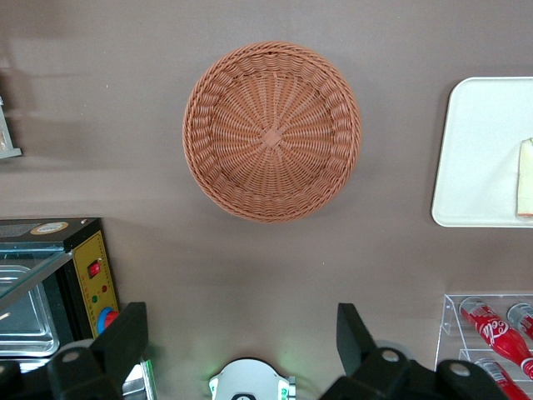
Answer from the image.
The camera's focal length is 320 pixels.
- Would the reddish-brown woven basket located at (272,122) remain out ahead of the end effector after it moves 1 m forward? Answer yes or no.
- no
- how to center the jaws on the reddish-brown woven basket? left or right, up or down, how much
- 0.022 m right, 0.126 m up
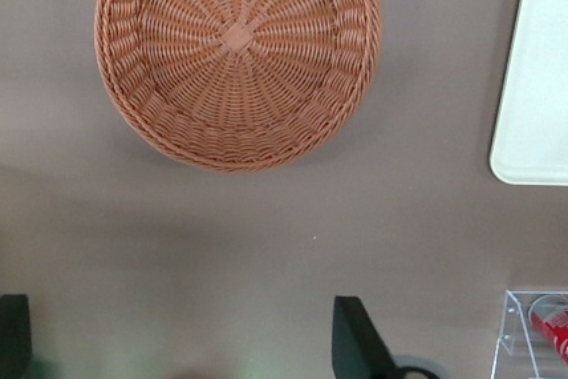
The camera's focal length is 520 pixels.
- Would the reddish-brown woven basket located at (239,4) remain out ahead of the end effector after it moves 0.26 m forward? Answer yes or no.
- yes
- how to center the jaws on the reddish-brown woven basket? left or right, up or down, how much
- 0.032 m right, 0.130 m up
